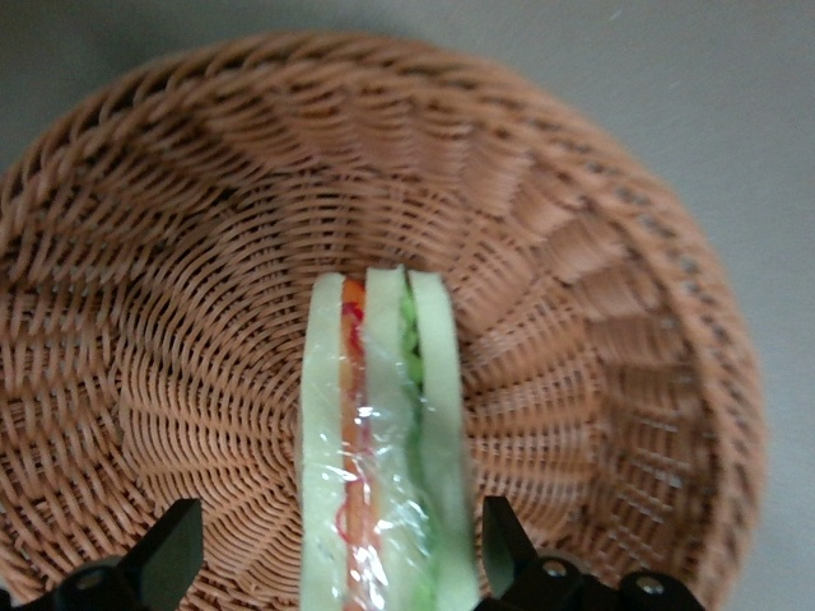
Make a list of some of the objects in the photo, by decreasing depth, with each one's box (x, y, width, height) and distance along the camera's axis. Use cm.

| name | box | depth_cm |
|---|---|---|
| brown wicker basket | [0, 34, 765, 576] | 19.2 |
| plastic wrapped sandwich | [299, 267, 180, 344] | 15.3 |

